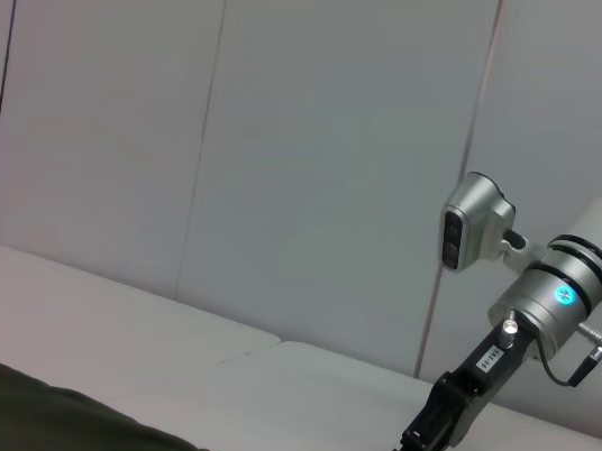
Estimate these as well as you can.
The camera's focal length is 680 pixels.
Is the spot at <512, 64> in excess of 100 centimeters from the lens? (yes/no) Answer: No
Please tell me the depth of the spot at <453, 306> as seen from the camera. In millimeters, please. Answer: The depth is 801 millimeters.
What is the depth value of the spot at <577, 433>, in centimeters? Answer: 73.1 centimeters, roughly.
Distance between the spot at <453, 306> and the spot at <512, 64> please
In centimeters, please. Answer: The distance is about 28.2 centimeters.
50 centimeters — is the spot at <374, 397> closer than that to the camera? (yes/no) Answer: No
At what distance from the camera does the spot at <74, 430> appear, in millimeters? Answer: I'd estimate 507 millimeters.
